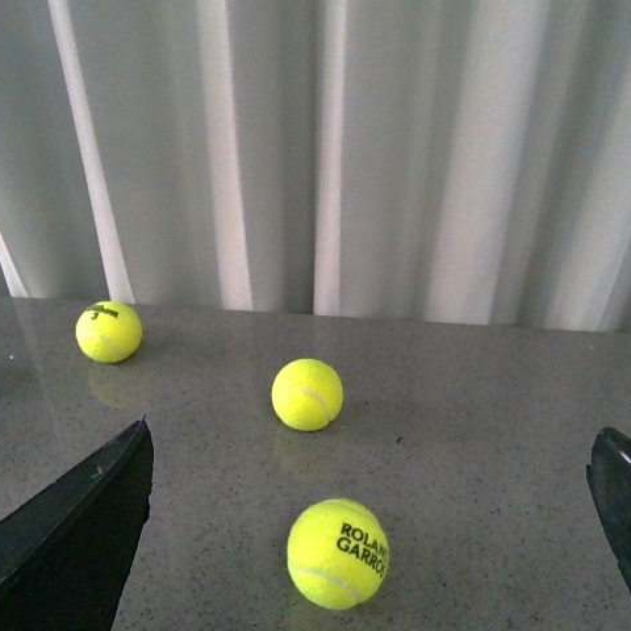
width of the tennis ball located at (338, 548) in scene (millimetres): 67
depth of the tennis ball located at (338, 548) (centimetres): 32.8
